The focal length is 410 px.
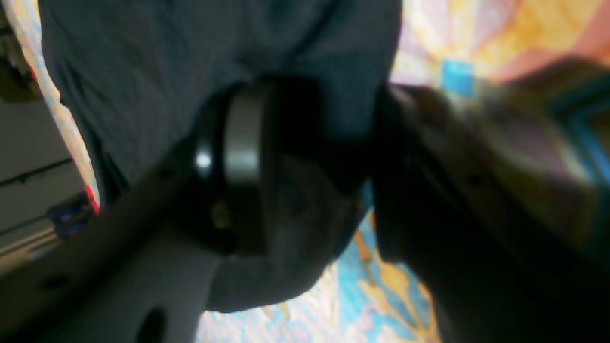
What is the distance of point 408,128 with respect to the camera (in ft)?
0.286

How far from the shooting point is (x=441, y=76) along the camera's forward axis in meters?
0.091

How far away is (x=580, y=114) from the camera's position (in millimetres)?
73

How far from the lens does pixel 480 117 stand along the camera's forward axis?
8.8cm

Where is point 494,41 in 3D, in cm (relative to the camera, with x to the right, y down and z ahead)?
(3.8, -2.6, 8.0)

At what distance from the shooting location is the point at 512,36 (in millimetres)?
76

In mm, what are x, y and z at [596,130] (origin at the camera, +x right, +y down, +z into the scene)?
(52, -7, 72)

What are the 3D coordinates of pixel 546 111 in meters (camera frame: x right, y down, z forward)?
(0.046, -0.012, 0.077)

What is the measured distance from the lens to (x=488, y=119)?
0.087 m

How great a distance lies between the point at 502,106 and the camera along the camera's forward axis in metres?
0.084

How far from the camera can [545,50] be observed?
0.073 m

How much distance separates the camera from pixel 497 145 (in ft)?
0.286
